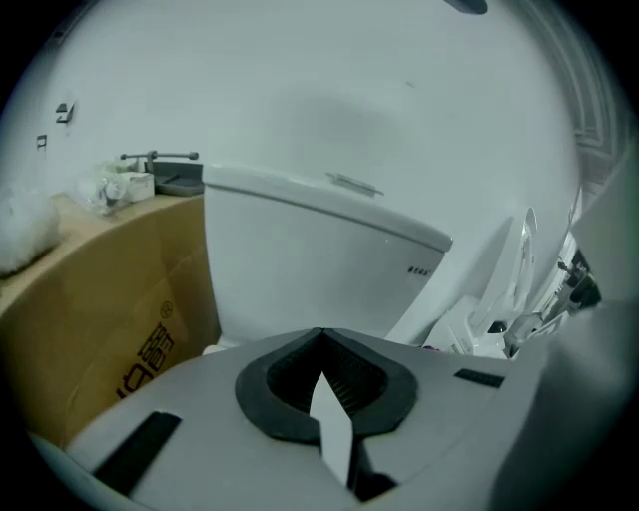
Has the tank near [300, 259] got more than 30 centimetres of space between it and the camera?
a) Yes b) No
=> b)
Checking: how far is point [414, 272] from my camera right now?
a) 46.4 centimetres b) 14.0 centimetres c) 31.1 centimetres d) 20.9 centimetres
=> d)
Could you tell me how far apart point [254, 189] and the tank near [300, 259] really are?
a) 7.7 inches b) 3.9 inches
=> b)
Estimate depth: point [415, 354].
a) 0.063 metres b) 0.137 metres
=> a)
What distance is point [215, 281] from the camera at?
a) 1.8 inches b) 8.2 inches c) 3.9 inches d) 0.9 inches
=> b)
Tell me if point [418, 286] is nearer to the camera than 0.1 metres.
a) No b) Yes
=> a)
